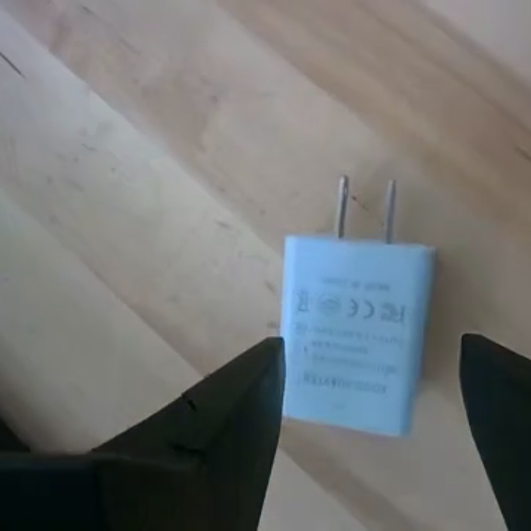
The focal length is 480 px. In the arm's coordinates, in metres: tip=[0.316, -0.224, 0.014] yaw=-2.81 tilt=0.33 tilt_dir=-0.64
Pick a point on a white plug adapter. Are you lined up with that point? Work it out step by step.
White plug adapter: at (357, 332)
Going straight down, the gripper lands at: (377, 348)
Gap right in the image ≈ -0.005 m
Gap up in the image ≈ 0.004 m
Image right, in the arm's axes = (cos(yaw), sin(yaw)) = (cos(-2.81), sin(-2.81)) = (-0.946, -0.326)
Image up, in the arm's axes = (-sin(yaw), cos(yaw)) = (0.326, -0.946)
Move = gap right * image right + gap up * image up = -0.005 * (-0.946, -0.326) + 0.004 * (0.326, -0.946) = (0.006, -0.002) m
New position = tip + move = (0.316, -0.224) + (0.006, -0.002) = (0.322, -0.226) m
Length of the move = sqrt(0.006^2 + (-0.002)^2) = 0.006 m
Lined up (within 0.02 m)? 0.006 < 0.02, so yes
